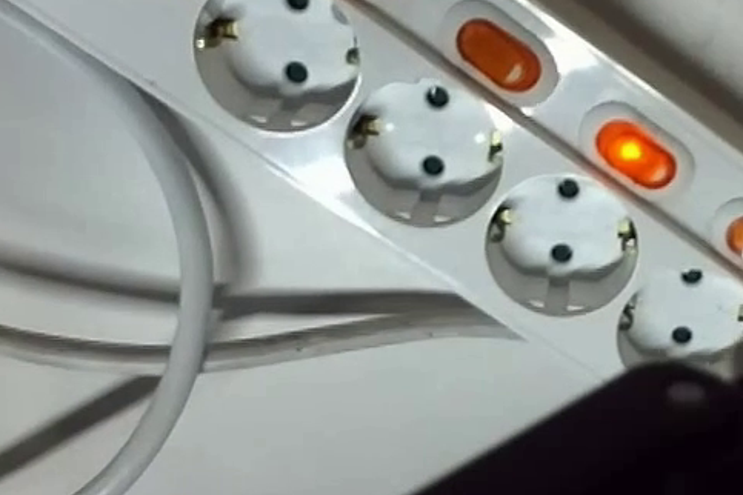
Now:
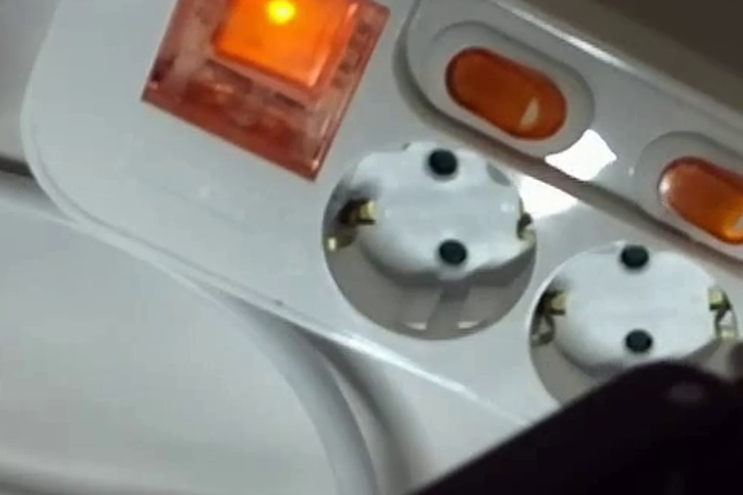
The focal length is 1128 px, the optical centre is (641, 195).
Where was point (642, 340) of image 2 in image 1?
[435, 165]
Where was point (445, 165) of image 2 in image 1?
[299, 1]
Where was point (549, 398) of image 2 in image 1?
[360, 197]
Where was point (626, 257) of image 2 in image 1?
[431, 96]
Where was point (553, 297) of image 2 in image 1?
[369, 120]
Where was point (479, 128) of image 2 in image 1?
out of view
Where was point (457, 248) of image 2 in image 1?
[300, 69]
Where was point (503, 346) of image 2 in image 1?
[324, 145]
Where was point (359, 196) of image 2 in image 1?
[227, 15]
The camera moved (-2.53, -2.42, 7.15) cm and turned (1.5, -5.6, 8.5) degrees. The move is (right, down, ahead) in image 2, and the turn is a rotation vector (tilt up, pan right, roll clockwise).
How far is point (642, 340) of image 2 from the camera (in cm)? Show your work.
Match in image 1: (435, 165)
Lens distortion: small
Without the rotation = (435, 165) rotated by (-1.5, 5.6, -8.5) degrees = (547, 217)
Shift in y = 217 − 340 = -123 px
Pixels from centre = 217 − 195 = 22 px
Depth = (focal length × move down − pixels from centre × move ahead) / shift = (1128 × (-2.42) − 22 × 7.15) / (-123) = (-2729.76 − 157.3) / (-123) = -2887.06 / (-123) = 23.5 cm
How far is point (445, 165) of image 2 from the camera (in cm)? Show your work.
Match in image 1: (299, 1)
Lens distortion: small
Without the rotation = (299, 1) rotated by (-1.5, 5.6, -8.5) degrees = (395, 79)
Shift in y = 79 − 165 = -86 px
Pixels from centre = 79 − 195 = -116 px
Depth = (focal length × move down − pixels from centre × move ahead) / shift = (1128 × (-2.42) − (-116) × 7.15) / (-86) = (-2729.76 − (-829.4)) / (-86) = -1900.36 / (-86) = 22.1 cm
